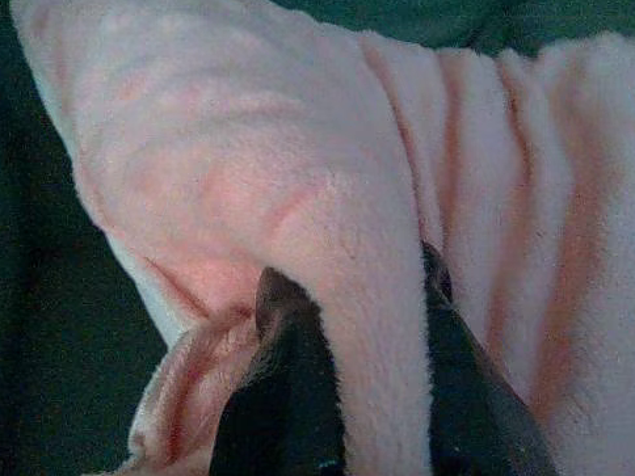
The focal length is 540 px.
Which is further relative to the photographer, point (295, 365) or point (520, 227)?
point (520, 227)

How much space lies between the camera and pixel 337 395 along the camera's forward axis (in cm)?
6.1

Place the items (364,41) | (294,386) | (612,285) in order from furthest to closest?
1. (364,41)
2. (612,285)
3. (294,386)

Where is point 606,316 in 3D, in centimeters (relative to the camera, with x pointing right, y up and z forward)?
(4.6, -1.3, 8.5)

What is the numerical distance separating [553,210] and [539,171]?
1.1 cm

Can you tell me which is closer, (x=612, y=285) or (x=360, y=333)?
(x=360, y=333)

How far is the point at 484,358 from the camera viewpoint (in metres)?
0.067

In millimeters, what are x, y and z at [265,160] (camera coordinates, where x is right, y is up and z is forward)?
(-7, 11, 78)

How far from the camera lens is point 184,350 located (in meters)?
0.104

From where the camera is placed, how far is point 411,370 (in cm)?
6.1

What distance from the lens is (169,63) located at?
11.9 centimetres

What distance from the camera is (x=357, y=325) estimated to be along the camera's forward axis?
0.062 m

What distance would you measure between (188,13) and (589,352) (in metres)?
0.116

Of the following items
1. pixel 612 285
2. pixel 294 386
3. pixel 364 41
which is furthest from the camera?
pixel 364 41

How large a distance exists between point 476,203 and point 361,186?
0.046 metres

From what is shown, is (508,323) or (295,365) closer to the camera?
(295,365)

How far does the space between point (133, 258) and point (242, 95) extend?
0.166 ft

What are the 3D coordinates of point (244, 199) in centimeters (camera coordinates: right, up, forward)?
(-1.1, 0.6, 7.9)

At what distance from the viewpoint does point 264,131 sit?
3.32 inches

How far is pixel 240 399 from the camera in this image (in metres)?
0.065

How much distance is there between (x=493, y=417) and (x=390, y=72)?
0.088 metres

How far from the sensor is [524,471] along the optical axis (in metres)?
0.058

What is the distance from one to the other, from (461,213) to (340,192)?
46 millimetres
